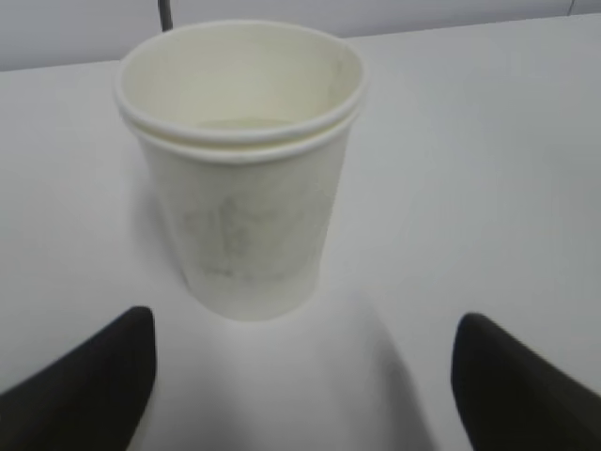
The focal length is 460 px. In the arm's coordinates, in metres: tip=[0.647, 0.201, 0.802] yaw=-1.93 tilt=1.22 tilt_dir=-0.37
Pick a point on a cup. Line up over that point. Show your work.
Cup: pixel (245, 188)
Spot straight below the gripper: (304, 395)
Error right in the picture ≈ -0.017 m
Error up in the picture ≈ 0.018 m
Picture right, in the arm's axes = (cos(yaw), sin(yaw)) = (cos(-1.93), sin(-1.93)) = (-0.352, -0.936)
Picture up, in the arm's axes = (-sin(yaw), cos(yaw)) = (0.936, -0.352)
Move = error right × picture right + error up × picture up = -0.017 × (-0.352, -0.936) + 0.018 × (0.936, -0.352) = (0.023, 0.010) m
Goal = tip + move = (0.647, 0.201) + (0.023, 0.010) = (0.670, 0.211) m
Length of the move = √(0.023² + 0.010²) = 0.025 m
Lined up before the move (within 0.02 m)? 0.025 ≥ 0.02, so no
